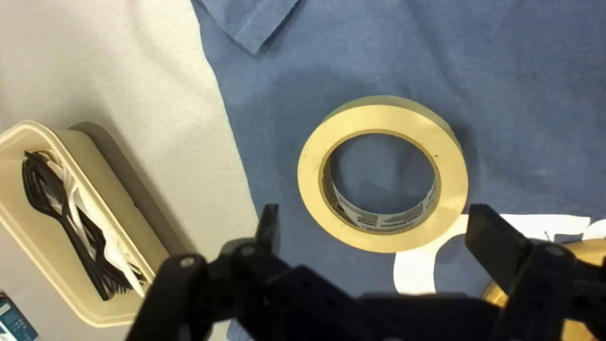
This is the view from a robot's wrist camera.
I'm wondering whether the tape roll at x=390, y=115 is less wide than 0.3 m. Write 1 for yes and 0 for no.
1
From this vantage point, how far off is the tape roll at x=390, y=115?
around 8 in
